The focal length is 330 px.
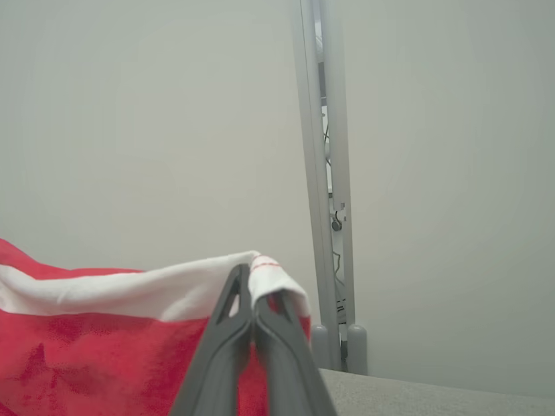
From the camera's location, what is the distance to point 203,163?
2.179 feet

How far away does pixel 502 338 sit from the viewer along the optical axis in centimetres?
58.2

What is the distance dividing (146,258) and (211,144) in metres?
0.332

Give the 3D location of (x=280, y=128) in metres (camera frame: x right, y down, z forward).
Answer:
(0.005, -0.139, 0.606)

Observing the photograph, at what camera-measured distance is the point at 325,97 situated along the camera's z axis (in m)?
0.587

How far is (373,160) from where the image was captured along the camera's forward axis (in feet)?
1.910

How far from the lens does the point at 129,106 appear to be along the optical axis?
683mm

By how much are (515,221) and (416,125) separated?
21.4 centimetres

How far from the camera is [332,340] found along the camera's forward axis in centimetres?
68.0

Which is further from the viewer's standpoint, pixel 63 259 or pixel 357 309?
pixel 63 259

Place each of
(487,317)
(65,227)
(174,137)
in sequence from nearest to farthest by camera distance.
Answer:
(487,317) < (174,137) < (65,227)

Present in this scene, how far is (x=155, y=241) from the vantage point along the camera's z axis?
2.454 feet

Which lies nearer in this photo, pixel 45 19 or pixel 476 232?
pixel 476 232

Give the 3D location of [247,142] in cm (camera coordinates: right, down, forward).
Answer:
(-5.7, -12.0, 62.9)

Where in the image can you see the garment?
[75, 358]

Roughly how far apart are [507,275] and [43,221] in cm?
105.6

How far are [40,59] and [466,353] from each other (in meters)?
1.069

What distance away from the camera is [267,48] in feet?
1.911
